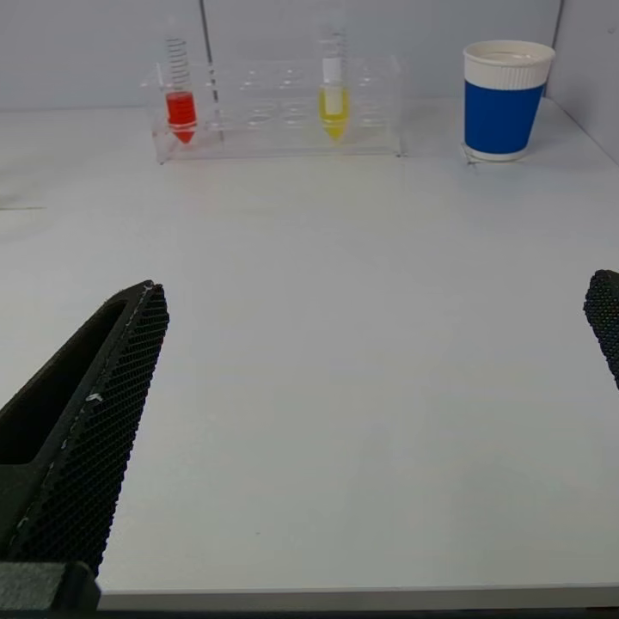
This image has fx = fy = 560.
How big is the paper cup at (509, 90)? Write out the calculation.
True size ≈ 10.9 cm
Opposite edges: (509, 40), (509, 160)
Size in pixels = 160 - 40 = 120 px
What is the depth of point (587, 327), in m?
0.335
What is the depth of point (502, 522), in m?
0.237
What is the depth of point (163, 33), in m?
0.632
